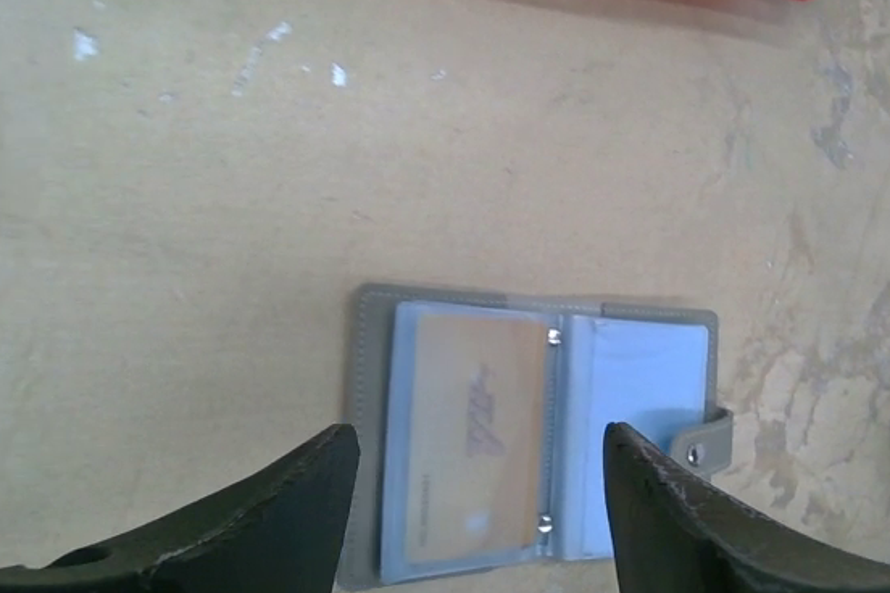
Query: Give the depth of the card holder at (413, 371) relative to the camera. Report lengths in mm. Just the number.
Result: 213
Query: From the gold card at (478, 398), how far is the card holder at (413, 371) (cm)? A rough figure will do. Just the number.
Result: 3
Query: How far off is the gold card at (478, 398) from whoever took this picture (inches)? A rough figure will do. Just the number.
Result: 9
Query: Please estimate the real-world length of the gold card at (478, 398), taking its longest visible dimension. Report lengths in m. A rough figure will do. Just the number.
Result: 0.08
